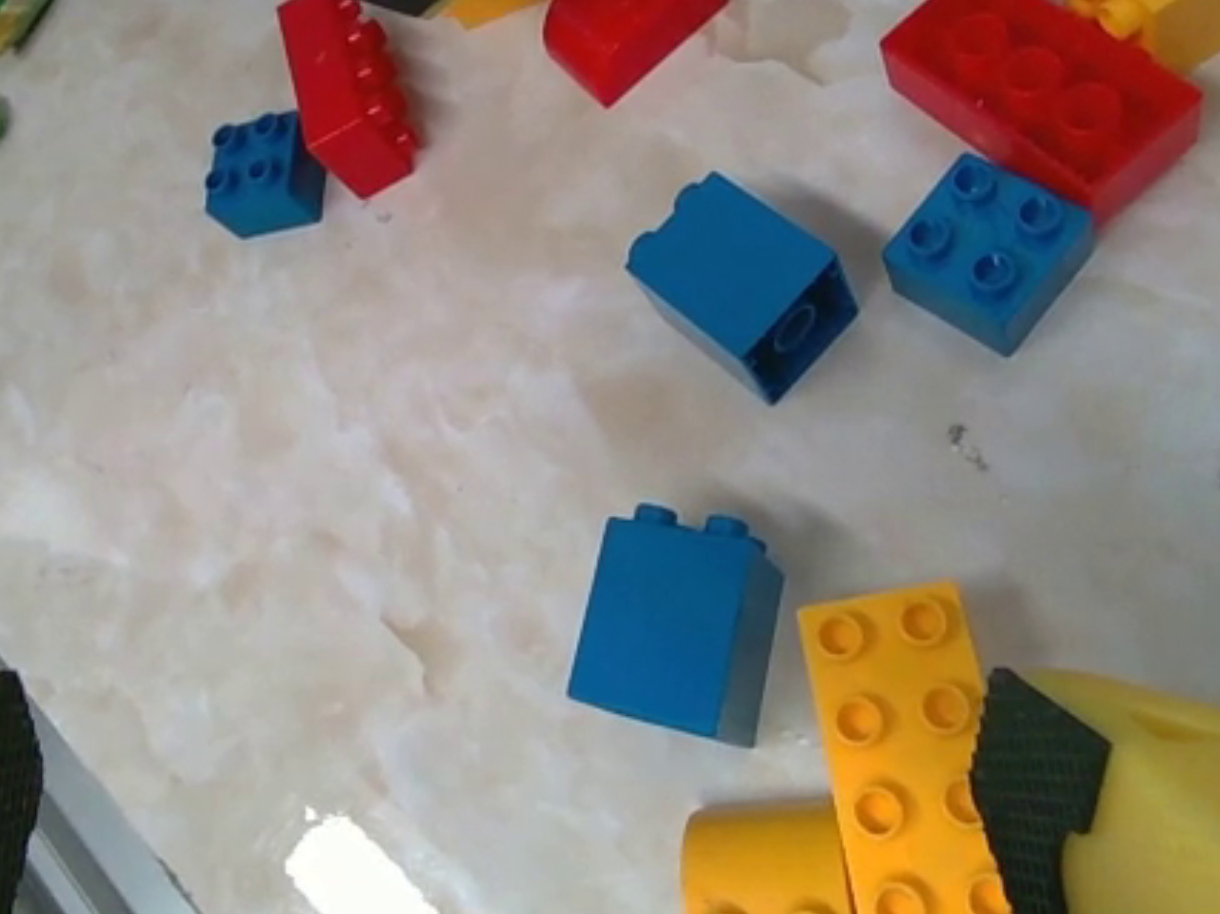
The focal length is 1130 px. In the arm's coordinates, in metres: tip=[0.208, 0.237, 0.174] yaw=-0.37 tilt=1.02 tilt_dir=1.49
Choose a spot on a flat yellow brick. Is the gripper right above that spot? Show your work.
Flat yellow brick: pixel (910, 764)
Spot straight below the gripper: (840, 833)
Offset right in the image ≈ 0.014 m
Offset up in the image ≈ 0.011 m
Image right, in the arm's axes = (cos(yaw), sin(yaw)) = (cos(-0.37), sin(-0.37)) = (0.932, -0.362)
Image up, in the arm's axes = (-sin(yaw), cos(yaw)) = (0.362, 0.932)
Move = offset right * image right + offset up * image up = 0.014 * (0.932, -0.362) + 0.011 * (0.362, 0.932) = (0.017, 0.005) m
Goal = tip + move = (0.208, 0.237) + (0.017, 0.005) = (0.225, 0.242) m
Distance to move = sqrt(0.017^2 + 0.005^2) = 0.018 m
Lined up (within 0.02 m)? 0.018 < 0.02, so yes
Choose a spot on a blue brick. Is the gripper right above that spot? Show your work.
Blue brick: pixel (675, 618)
Spot straight below the gripper: (840, 833)
Offset right in the image ≈ -0.025 m
Offset up in the image ≈ 0.040 m
Image right, in the arm's axes = (cos(yaw), sin(yaw)) = (cos(-0.37), sin(-0.37)) = (0.932, -0.362)
Image up, in the arm's axes = (-sin(yaw), cos(yaw)) = (0.362, 0.932)
Move = offset right * image right + offset up * image up = -0.025 * (0.932, -0.362) + 0.040 * (0.362, 0.932) = (-0.009, 0.046) m
Goal = tip + move = (0.208, 0.237) + (-0.009, 0.046) = (0.199, 0.283) m
Distance to move = sqrt((-0.009)^2 + 0.046^2) = 0.047 m
Lined up (within 0.02 m)? 0.047 >= 0.02, so no
